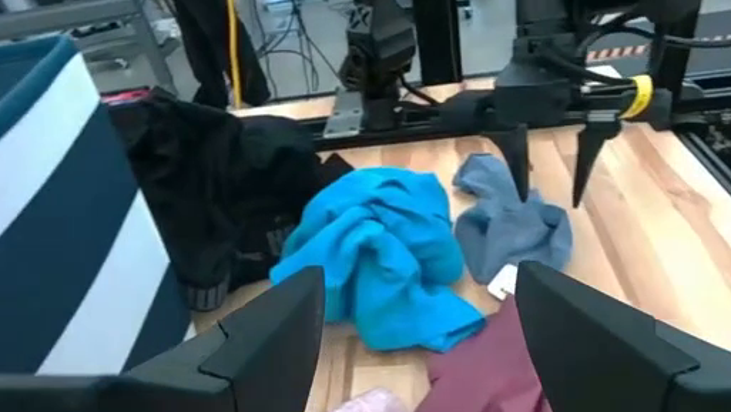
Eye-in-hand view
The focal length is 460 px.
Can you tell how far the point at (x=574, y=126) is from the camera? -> Around 0.594 m
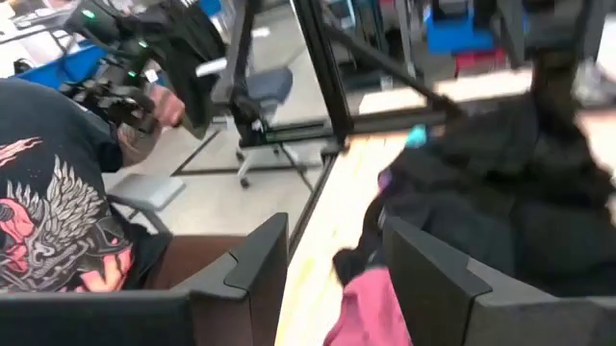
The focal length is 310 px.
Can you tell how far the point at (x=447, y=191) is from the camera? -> Around 0.344 m
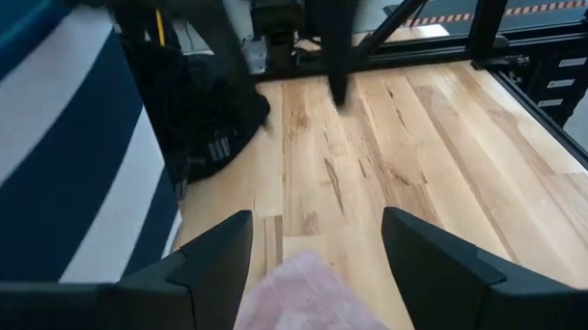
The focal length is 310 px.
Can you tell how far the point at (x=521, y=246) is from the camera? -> Around 0.308 m
